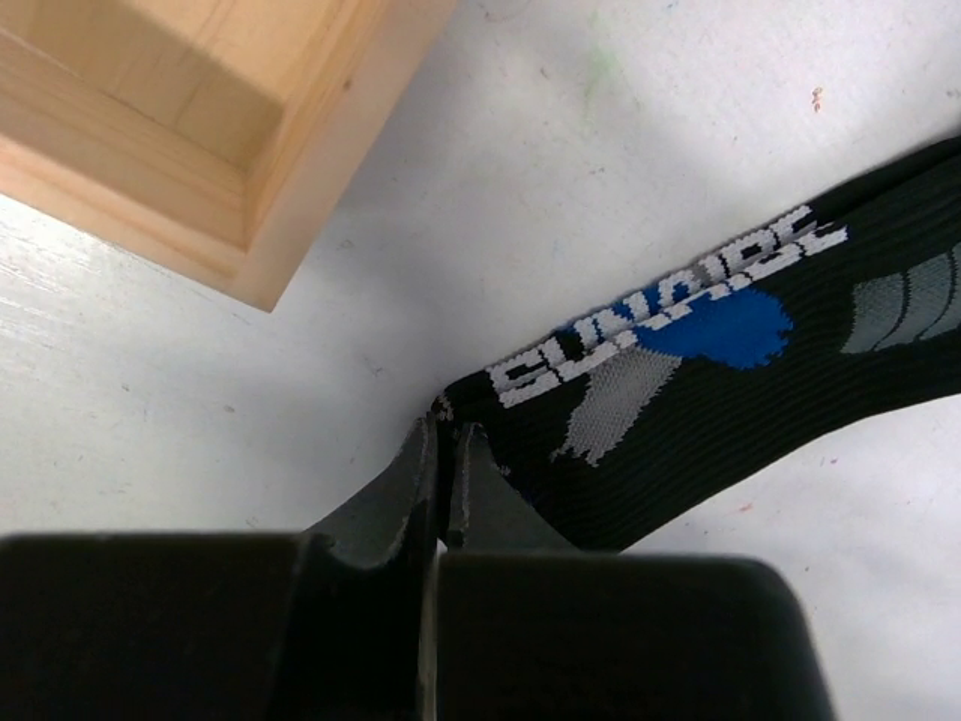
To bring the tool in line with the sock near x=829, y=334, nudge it right.
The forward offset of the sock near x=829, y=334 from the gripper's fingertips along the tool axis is 38 mm.
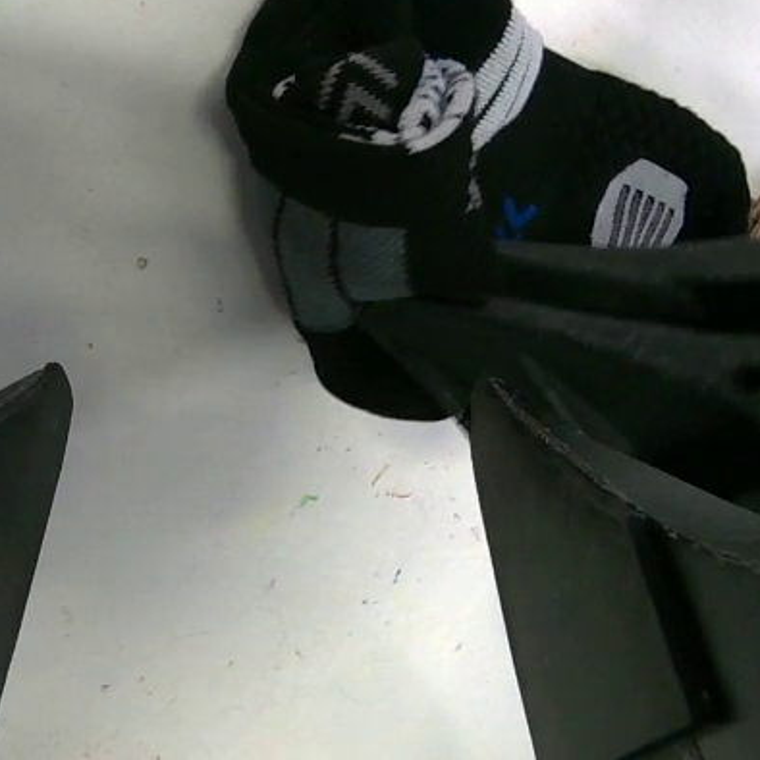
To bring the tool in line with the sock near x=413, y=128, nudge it right.
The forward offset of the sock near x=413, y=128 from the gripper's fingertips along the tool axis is 40 mm.
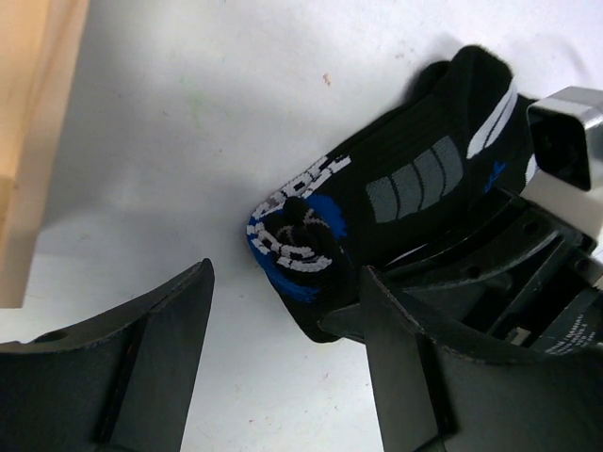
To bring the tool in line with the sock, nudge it right.
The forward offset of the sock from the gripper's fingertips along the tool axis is 64 mm.
